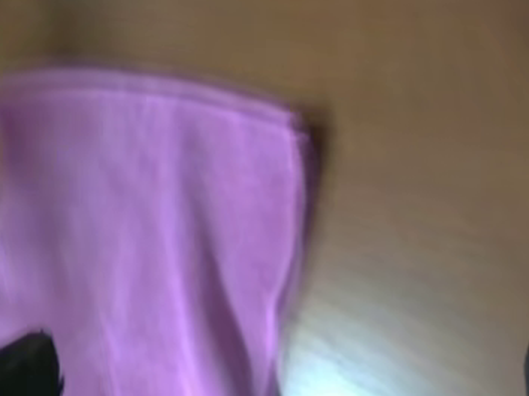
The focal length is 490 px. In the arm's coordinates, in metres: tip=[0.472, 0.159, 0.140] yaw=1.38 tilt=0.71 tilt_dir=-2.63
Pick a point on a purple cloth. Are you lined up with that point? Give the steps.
Purple cloth: pixel (142, 232)
Going straight down, the gripper lands at: (442, 290)
Error right in the picture ≈ -0.188 m
Error up in the picture ≈ 0.026 m
Picture right, in the arm's axes = (cos(yaw), sin(yaw)) = (cos(1.38), sin(1.38)) = (0.190, 0.982)
Picture up, in the arm's axes = (-sin(yaw), cos(yaw)) = (-0.982, 0.190)
Move = error right * picture right + error up * picture up = -0.188 * (0.190, 0.982) + 0.026 * (-0.982, 0.190) = (-0.061, -0.180) m
Goal = tip + move = (0.472, 0.159) + (-0.061, -0.180) = (0.411, -0.021) m
Length of the move = sqrt((-0.061)^2 + (-0.180)^2) = 0.190 m
Lined up (within 0.02 m)? 0.190 >= 0.02, so no
